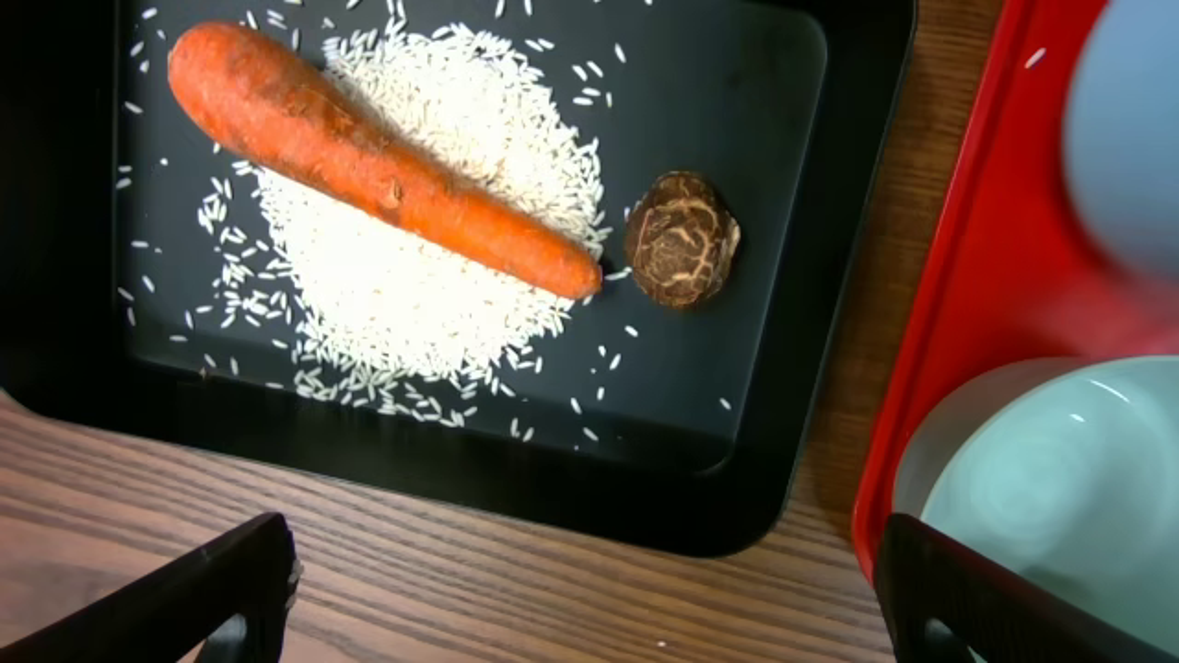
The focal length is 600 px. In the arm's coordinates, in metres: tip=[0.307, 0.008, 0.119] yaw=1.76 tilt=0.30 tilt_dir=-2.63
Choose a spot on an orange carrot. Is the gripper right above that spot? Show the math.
Orange carrot: at (255, 94)
Where the gripper would land: (622, 368)
Offset right in the picture ≈ -0.106 m
Offset up in the picture ≈ 0.089 m
Picture right, in the arm's axes = (cos(yaw), sin(yaw)) = (cos(1.76), sin(1.76)) = (-0.188, 0.982)
Picture up, in the arm's axes = (-sin(yaw), cos(yaw)) = (-0.982, -0.188)
Move = offset right * picture right + offset up * picture up = -0.106 * (-0.188, 0.982) + 0.089 * (-0.982, -0.188) = (-0.067, -0.121) m
Target = tip + move = (0.307, 0.008) + (-0.067, -0.121) = (0.240, -0.113) m
Distance to move = sqrt((-0.067)^2 + (-0.121)^2) = 0.138 m
Lined up (within 0.02 m)? 0.138 >= 0.02, so no
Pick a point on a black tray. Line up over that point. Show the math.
Black tray: at (756, 85)
Where the gripper would land: (622, 368)
Offset right in the picture ≈ 0.043 m
Offset up in the picture ≈ 0.098 m
Picture right, in the arm's axes = (cos(yaw), sin(yaw)) = (cos(1.76), sin(1.76)) = (-0.188, 0.982)
Picture up, in the arm's axes = (-sin(yaw), cos(yaw)) = (-0.982, -0.188)
Move = offset right * picture right + offset up * picture up = 0.043 * (-0.188, 0.982) + 0.098 * (-0.982, -0.188) = (-0.104, 0.024) m
Target = tip + move = (0.307, 0.008) + (-0.104, 0.024) = (0.203, 0.032) m
Distance to move = sqrt((-0.104)^2 + 0.024^2) = 0.107 m
Lined up before the move (within 0.02 m)? 0.107 >= 0.02, so no
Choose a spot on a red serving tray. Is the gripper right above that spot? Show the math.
Red serving tray: at (1025, 297)
Where the gripper would land: (622, 368)
Offset right in the picture ≈ 0.138 m
Offset up in the picture ≈ 0.029 m
Picture right, in the arm's axes = (cos(yaw), sin(yaw)) = (cos(1.76), sin(1.76)) = (-0.188, 0.982)
Picture up, in the arm's axes = (-sin(yaw), cos(yaw)) = (-0.982, -0.188)
Move = offset right * picture right + offset up * picture up = 0.138 * (-0.188, 0.982) + 0.029 * (-0.982, -0.188) = (-0.054, 0.130) m
Target = tip + move = (0.307, 0.008) + (-0.054, 0.130) = (0.253, 0.138) m
Distance to move = sqrt((-0.054)^2 + 0.130^2) = 0.141 m
Lined up (within 0.02 m)? 0.141 >= 0.02, so no
